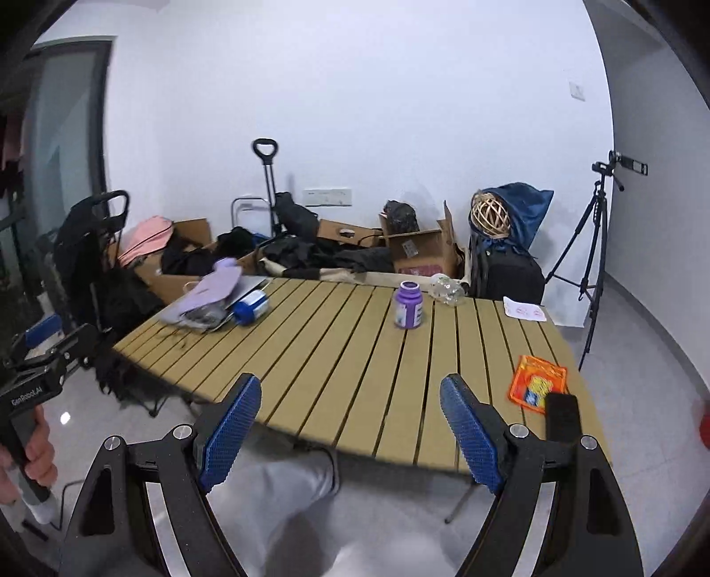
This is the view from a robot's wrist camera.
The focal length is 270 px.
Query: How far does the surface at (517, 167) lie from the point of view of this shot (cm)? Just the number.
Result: 96.0
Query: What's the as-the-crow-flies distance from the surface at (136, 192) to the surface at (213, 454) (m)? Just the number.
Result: 2.170
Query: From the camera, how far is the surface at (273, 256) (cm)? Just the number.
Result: 102.4
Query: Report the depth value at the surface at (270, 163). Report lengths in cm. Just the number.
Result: 107.0
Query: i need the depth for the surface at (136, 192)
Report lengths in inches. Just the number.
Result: 54.9
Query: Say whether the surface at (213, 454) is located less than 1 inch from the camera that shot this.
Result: No
